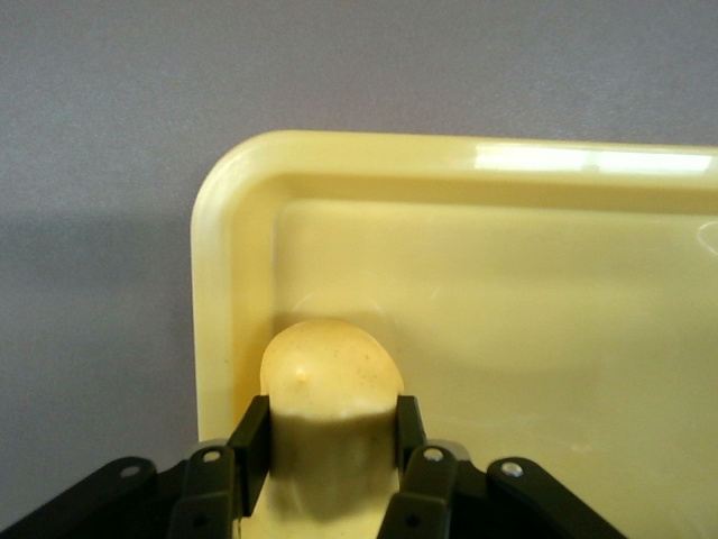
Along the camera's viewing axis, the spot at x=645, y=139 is 18.3 centimeters out.
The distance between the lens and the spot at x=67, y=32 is 17.9 centimeters.
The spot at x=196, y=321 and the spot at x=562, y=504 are 14.3 centimeters apart.
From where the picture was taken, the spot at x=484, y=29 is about 17.4 centimeters away.
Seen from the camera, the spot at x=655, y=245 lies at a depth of 18.8 centimeters.
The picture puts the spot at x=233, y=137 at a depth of 18.4 centimeters.
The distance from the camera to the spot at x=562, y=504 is 9.5 centimeters.
